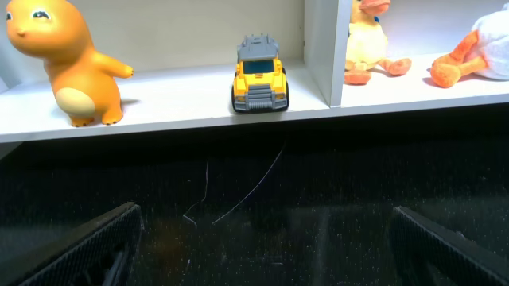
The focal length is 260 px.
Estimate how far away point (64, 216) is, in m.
0.320
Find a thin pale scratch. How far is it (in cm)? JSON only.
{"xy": [250, 191], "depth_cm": 33.2}
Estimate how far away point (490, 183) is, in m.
0.314
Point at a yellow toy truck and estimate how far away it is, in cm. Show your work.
Position in the image: (260, 73)
Edges: (257, 36), (261, 112)
Size in the image = sqrt((261 - 257)^2 + (112 - 36)^2) = 76 px
Actual size ≈ 9.2 cm
Distance = focal length * actual size / size in the image = 260 * 9.2 / 76 = 31.5 cm
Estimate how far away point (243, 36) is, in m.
0.441
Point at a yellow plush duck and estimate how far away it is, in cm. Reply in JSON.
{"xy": [367, 41], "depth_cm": 34.1}
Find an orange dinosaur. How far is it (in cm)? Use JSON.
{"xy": [72, 63], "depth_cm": 27.6}
